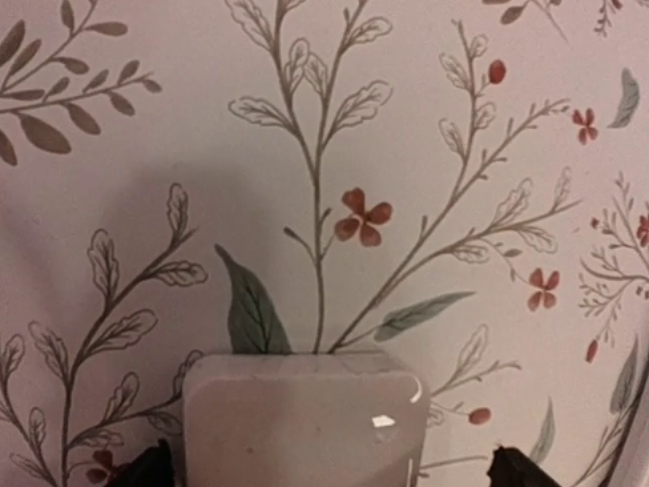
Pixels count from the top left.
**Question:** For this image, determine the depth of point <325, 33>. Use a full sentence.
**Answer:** Point <325, 33> is at a depth of 10.0 cm.

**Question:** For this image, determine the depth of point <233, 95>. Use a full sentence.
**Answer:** Point <233, 95> is at a depth of 9.5 cm.

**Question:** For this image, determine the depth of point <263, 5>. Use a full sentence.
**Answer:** Point <263, 5> is at a depth of 9.5 cm.

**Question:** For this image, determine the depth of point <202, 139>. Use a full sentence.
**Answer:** Point <202, 139> is at a depth of 9.4 cm.

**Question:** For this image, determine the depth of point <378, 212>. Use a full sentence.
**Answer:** Point <378, 212> is at a depth of 10.7 cm.

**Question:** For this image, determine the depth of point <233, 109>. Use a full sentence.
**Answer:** Point <233, 109> is at a depth of 9.5 cm.

